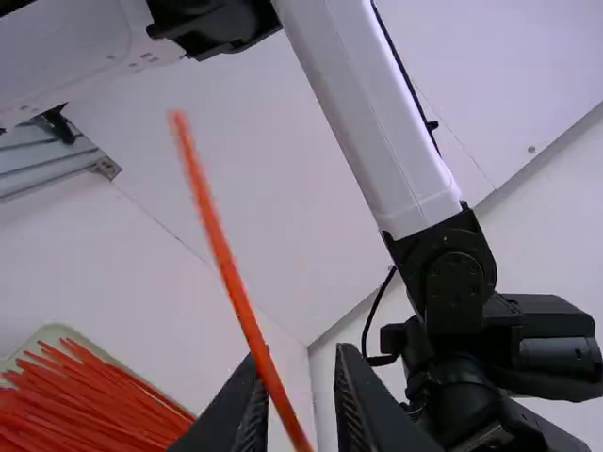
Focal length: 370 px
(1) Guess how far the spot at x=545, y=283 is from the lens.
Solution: approx. 65.0cm
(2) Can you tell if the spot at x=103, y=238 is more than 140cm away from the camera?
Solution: no
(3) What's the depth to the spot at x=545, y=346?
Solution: approx. 24.7cm
